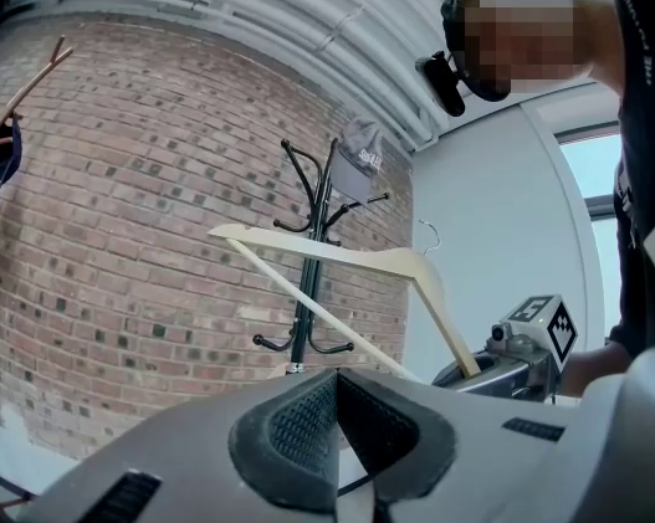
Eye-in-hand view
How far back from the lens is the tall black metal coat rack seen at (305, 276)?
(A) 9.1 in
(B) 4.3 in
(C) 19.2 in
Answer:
C
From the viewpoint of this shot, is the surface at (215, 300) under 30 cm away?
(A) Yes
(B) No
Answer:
B
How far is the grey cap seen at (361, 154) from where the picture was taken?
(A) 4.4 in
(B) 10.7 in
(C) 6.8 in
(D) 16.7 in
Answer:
D
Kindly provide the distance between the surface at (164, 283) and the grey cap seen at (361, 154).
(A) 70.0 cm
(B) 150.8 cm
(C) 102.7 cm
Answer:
A
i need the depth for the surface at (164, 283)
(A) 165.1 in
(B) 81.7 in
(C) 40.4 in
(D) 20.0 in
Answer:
D
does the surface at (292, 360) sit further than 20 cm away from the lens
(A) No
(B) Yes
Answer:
B
